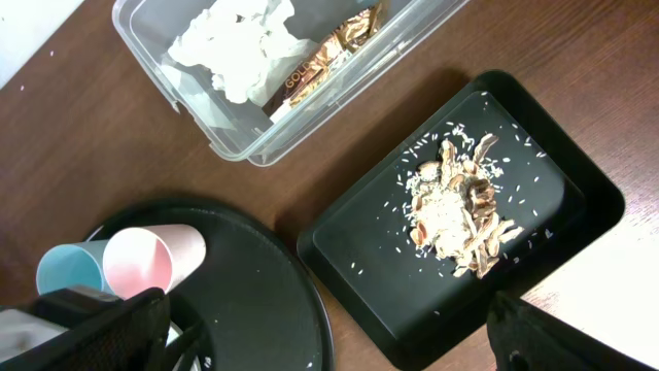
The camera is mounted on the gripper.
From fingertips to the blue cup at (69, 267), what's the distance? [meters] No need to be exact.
0.38 m

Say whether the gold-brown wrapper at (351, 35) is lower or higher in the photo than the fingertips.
higher

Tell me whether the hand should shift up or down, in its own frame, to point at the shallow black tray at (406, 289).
down

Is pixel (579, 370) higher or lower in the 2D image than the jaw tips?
lower

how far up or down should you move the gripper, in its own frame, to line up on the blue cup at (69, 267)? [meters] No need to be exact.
down by 0.16 m

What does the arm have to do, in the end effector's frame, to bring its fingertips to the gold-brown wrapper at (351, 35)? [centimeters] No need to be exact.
right by 2 cm; up by 7 cm; forward by 30 cm

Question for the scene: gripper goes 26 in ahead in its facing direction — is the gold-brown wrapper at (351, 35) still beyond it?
nope

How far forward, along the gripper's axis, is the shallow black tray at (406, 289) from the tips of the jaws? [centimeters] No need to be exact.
22 cm

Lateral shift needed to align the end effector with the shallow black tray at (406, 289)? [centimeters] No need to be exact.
right by 9 cm

